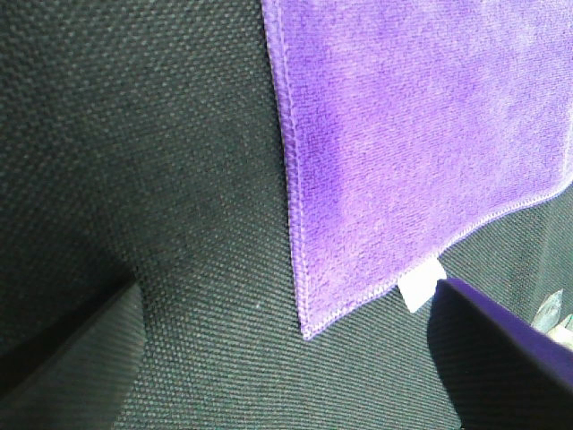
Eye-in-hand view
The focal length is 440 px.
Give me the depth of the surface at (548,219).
29 cm
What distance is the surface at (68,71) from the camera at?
10 cm
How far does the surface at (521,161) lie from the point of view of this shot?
24 cm
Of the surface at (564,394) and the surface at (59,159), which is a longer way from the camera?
The surface at (59,159)
